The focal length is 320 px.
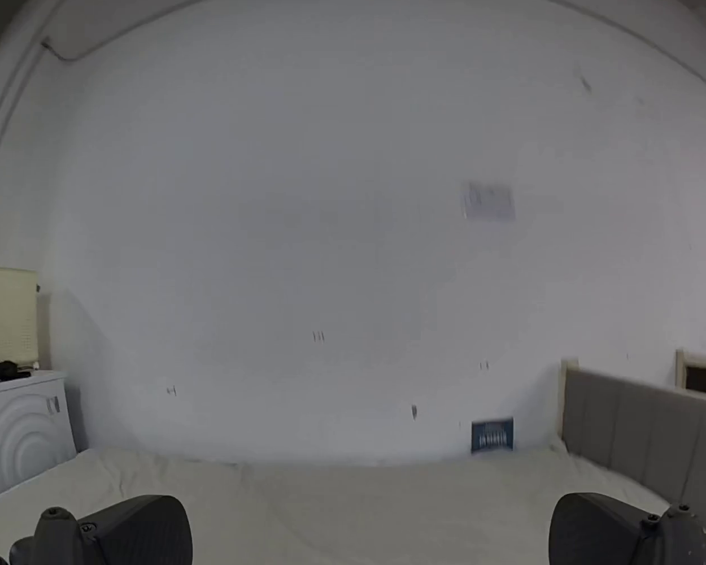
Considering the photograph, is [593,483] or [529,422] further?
[529,422]

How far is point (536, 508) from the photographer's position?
1.877 feet

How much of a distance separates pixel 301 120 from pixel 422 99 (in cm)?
52.1

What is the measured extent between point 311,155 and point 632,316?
157.9 cm

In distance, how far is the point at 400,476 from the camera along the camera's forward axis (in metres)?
0.895

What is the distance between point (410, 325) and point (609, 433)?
777 millimetres

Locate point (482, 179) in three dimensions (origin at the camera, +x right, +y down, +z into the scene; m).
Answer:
(0.516, -0.436, 1.213)

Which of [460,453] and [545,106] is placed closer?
[460,453]

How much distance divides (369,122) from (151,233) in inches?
40.67

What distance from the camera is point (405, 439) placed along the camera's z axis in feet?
3.519

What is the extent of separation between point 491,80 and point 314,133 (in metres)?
0.879

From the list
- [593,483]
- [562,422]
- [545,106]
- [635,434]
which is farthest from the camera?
[545,106]

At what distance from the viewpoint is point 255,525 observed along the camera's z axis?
0.610 meters

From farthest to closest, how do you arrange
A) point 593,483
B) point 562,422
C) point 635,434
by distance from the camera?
1. point 562,422
2. point 593,483
3. point 635,434

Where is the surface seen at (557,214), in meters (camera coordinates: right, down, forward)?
(0.860, -0.324, 1.181)

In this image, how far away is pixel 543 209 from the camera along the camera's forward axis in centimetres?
118.7

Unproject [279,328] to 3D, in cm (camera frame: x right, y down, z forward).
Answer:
(-27.1, 16.4, 115.7)

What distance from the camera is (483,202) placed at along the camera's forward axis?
1200 mm

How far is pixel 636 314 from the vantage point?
1094mm

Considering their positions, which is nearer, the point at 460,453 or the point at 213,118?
the point at 460,453

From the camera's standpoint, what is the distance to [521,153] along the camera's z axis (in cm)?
122.4

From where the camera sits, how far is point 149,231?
1.244 meters

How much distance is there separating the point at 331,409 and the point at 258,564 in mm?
662
